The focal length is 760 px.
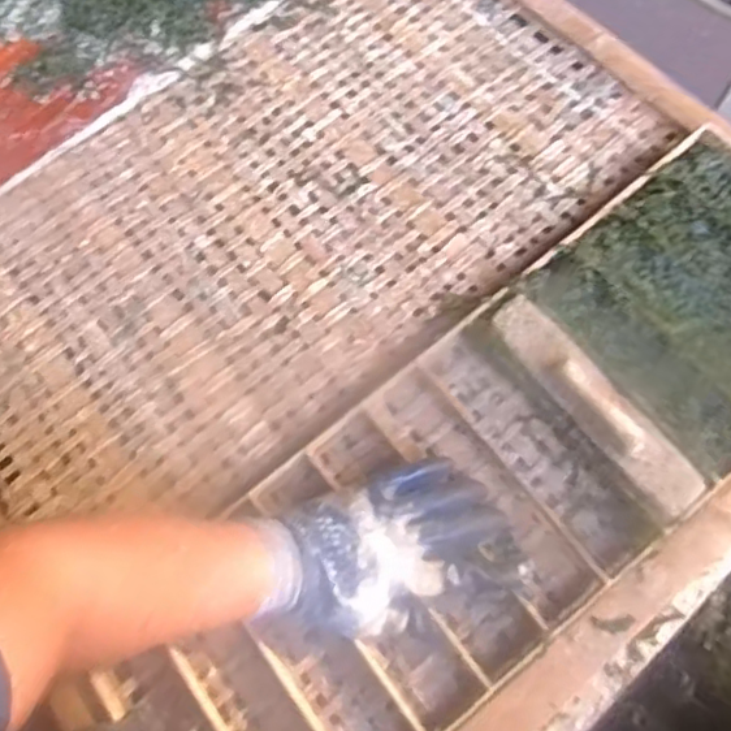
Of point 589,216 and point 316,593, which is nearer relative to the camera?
point 316,593

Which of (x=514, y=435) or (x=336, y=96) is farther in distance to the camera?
(x=336, y=96)

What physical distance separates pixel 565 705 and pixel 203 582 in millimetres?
311

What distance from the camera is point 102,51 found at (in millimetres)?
801

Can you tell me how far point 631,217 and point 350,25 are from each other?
0.38 metres

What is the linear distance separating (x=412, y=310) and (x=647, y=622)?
0.31 meters

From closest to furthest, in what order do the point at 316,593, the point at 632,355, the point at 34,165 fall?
the point at 316,593
the point at 632,355
the point at 34,165

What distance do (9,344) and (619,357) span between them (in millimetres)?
571

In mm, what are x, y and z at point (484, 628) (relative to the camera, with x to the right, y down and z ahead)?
(93, 205, 650)

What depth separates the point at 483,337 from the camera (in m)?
0.70

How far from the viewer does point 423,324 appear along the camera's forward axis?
716mm

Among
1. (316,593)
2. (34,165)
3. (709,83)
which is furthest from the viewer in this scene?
(709,83)

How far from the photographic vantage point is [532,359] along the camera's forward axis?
666 mm

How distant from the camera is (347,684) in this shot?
2.117 ft

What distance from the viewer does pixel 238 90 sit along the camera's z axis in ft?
2.65

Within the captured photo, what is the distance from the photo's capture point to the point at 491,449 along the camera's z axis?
680 mm

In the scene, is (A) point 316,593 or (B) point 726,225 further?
(B) point 726,225

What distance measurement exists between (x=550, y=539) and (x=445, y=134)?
1.320 feet

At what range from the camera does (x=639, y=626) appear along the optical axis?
2.105 feet

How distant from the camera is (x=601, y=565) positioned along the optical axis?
2.133 feet

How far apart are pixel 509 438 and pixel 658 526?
0.13 meters

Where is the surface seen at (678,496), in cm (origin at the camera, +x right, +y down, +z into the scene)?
(24.3, 9.8, 63.4)

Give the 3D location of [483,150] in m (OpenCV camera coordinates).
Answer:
(0.120, -0.222, 0.768)
